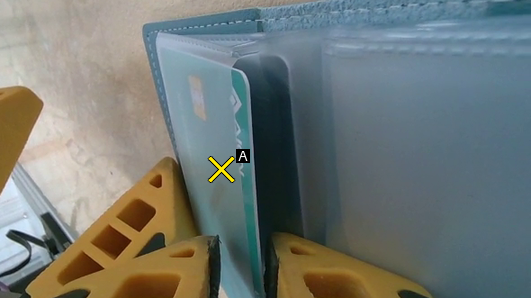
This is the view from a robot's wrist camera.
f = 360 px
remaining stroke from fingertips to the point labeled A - 0.006 m
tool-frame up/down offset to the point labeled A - 0.021 m up
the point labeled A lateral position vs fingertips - 0.006 m to the left
